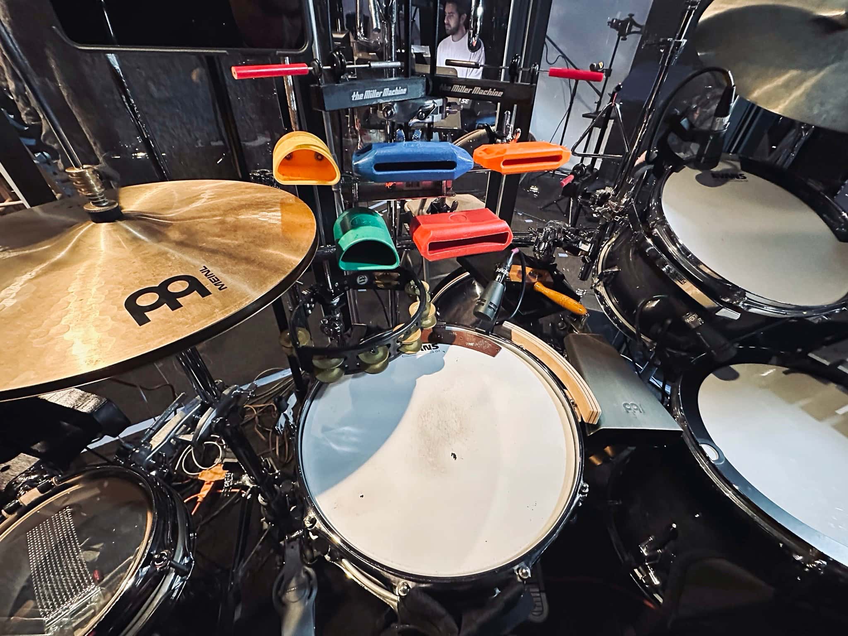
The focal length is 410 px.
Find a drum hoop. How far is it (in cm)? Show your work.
Pixel: (454, 579)
Endpoints: (314, 531), (581, 452)
Span in pixels = √((581 - 314)² + (531 - 452)²) = 278 px
Physical span ≈ 33.2 cm
Depth = focal length · physical span / span in pixels = 410 · 33.2 / 278 = 49.0 cm
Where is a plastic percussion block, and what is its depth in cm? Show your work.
Pixel: (411, 162)
Endpoints: (352, 163), (473, 161)
Span in pixels = √((473 - 352)² + (163 - 161)²) = 121 px
Physical span ≈ 17.4 cm
Depth = focal length · physical span / span in pixels = 410 · 17.4 / 121 = 59.0 cm
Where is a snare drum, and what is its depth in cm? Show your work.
Pixel: (442, 465)
Endpoints: (304, 513), (574, 419)
Span in pixels = √((574 - 304)² + (513 - 419)²) = 286 px
Physical span ≈ 39.0 cm
Depth = focal length · physical span / span in pixels = 410 · 39.0 / 286 = 55.9 cm
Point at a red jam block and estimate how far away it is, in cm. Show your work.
Pixel: (460, 233)
Endpoints: (412, 236), (511, 232)
Span in pixels = √((511 - 412)² + (236 - 232)²) = 99 px
Physical span ≈ 16.5 cm
Depth = focal length · physical span / span in pixels = 410 · 16.5 / 99 = 68.3 cm
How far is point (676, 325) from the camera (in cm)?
83.1
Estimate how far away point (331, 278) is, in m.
0.668
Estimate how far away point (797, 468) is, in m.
0.621
